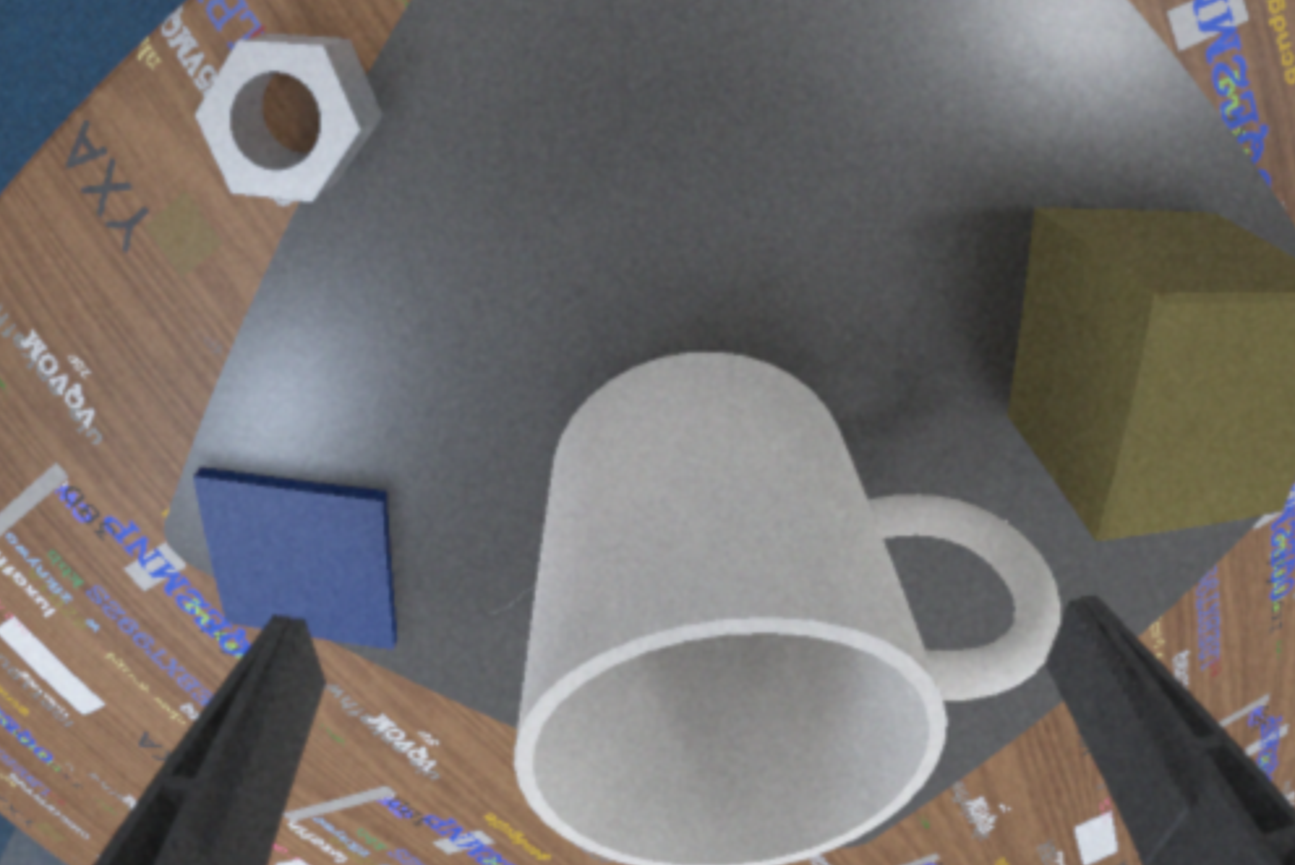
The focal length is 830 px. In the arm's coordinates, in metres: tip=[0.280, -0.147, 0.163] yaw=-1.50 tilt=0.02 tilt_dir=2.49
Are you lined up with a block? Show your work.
Block: at (1170, 367)
Where the gripper would land: (669, 328)
Offset right in the picture ≈ 0.093 m
Offset up in the picture ≈ 0.019 m (measured parallel to the ground, though from here the point appears below the landing spot)
Picture right, in the arm's axes = (cos(yaw), sin(yaw)) = (cos(-1.50), sin(-1.50)) = (0.071, -0.997)
Picture up, in the arm's axes = (-sin(yaw), cos(yaw)) = (0.997, 0.071)
Move = offset right × picture right + offset up × picture up = 0.093 × (0.071, -0.997) + 0.019 × (0.997, 0.071) = (0.026, -0.091) m
New position = tip + move = (0.280, -0.147) + (0.026, -0.091) = (0.306, -0.238) m
Length of the move = √(0.026² + (-0.091)²) = 0.095 m
Lined up (within 0.02 m)? 0.095 ≥ 0.02, so no
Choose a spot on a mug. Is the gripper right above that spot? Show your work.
Mug: at (732, 547)
Where the gripper would land: (669, 328)
Offset right in the picture ≈ 0.008 m
Offset up in the picture ≈ -0.007 m
Picture right, in the arm's axes = (cos(yaw), sin(yaw)) = (cos(-1.50), sin(-1.50)) = (0.071, -0.997)
Picture up, in the arm's axes = (-sin(yaw), cos(yaw)) = (0.997, 0.071)
Move = offset right × picture right + offset up × picture up = 0.008 × (0.071, -0.997) + (-0.007) × (0.997, 0.071) = (-0.006, -0.008) m
New position = tip + move = (0.280, -0.147) + (-0.006, -0.008) = (0.274, -0.155) m
Length of the move = √((-0.006)² + (-0.008)²) = 0.010 m
Lined up (within 0.02 m)? 0.010 < 0.02, so yes
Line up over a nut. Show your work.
Nut: at (249, 129)
Where the gripper would land: (669, 328)
Offset right in the picture ≈ -0.090 m
Offset up in the picture ≈ 0.051 m
Picture right, in the arm's axes = (cos(yaw), sin(yaw)) = (cos(-1.50), sin(-1.50)) = (0.071, -0.997)
Picture up, in the arm's axes = (-sin(yaw), cos(yaw)) = (0.997, 0.071)
Move = offset right × picture right + offset up × picture up = -0.090 × (0.071, -0.997) + 0.051 × (0.997, 0.071) = (0.044, 0.093) m
New position = tip + move = (0.280, -0.147) + (0.044, 0.093) = (0.324, -0.054) m
Length of the move = √(0.044² + 0.093²) = 0.103 m
Lined up already (within 0.02 m)? 0.103 ≥ 0.02, so no
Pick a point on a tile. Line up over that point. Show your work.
Tile: at (301, 555)
Where the gripper would land: (669, 328)
Offset right in the picture ≈ -0.101 m
Offset up in the picture ≈ -0.065 m
Picture right, in the arm's axes = (cos(yaw), sin(yaw)) = (cos(-1.50), sin(-1.50)) = (0.071, -0.997)
Picture up, in the arm's axes = (-sin(yaw), cos(yaw)) = (0.997, 0.071)
Move = offset right × picture right + offset up × picture up = -0.101 × (0.071, -0.997) + (-0.065) × (0.997, 0.071) = (-0.072, 0.096) m
New position = tip + move = (0.280, -0.147) + (-0.072, 0.096) = (0.208, -0.051) m
Length of the move = √((-0.072)² + 0.096²) = 0.120 m
Lined up already (within 0.02 m)? 0.120 ≥ 0.02, so no
